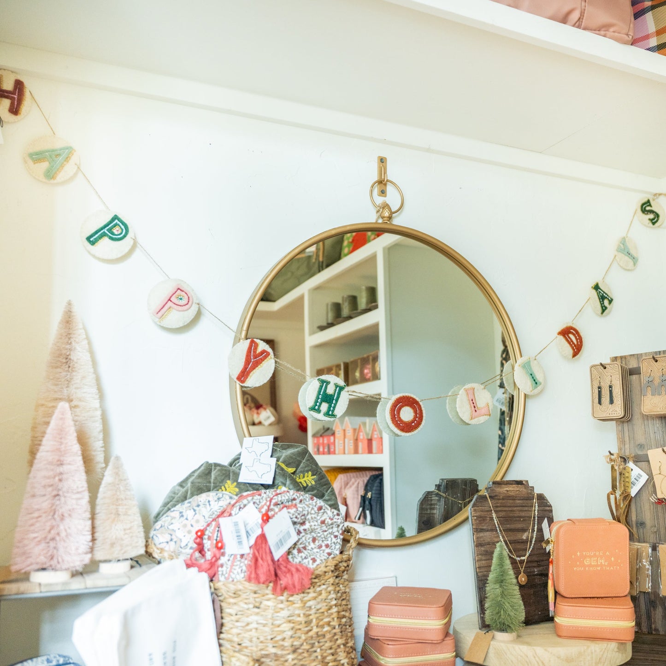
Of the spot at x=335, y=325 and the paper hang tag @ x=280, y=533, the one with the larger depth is the spot at x=335, y=325.
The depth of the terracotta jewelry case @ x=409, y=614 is 1.42 meters.
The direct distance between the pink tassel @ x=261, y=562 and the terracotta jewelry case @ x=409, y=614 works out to 0.26 meters.
